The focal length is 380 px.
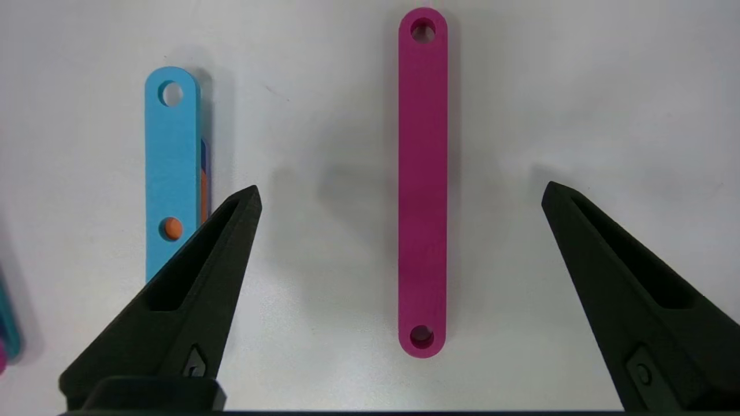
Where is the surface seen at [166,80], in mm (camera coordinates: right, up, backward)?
(-75, 48, -136)

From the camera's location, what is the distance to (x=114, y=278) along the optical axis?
155 mm

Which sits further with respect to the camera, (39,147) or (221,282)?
(39,147)

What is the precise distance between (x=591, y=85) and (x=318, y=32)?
0.342 feet

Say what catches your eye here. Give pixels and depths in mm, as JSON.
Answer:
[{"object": "lone pink bar", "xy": [423, 182], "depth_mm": 138}]

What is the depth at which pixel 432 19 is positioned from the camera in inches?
5.30

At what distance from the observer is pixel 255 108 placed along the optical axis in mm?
147

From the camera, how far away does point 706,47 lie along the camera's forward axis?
13.5cm

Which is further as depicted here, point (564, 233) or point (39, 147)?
point (39, 147)

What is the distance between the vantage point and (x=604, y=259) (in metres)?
0.092

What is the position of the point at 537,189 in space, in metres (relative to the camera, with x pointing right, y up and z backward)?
(0.062, 0.009, -0.141)

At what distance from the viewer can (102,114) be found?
15.1cm

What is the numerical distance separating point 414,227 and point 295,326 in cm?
6.2

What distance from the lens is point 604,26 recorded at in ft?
0.449

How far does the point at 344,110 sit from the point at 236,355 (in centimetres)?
10.8

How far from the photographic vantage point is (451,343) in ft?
0.479

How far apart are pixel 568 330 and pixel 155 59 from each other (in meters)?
0.193
